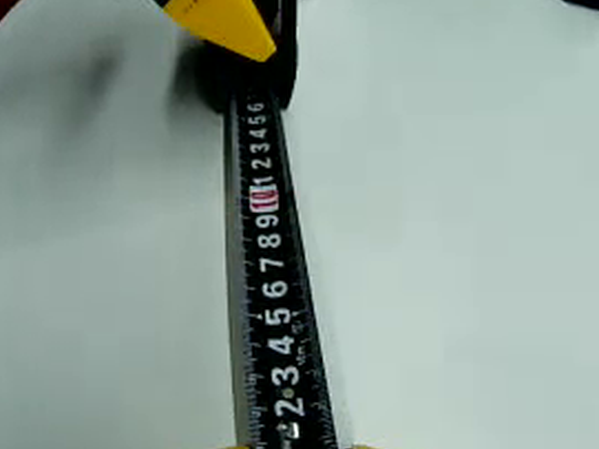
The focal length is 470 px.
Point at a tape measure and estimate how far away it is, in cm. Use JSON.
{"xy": [288, 434], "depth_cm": 11.3}
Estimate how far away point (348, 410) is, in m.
0.140
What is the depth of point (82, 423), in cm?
13.1
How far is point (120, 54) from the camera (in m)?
0.276
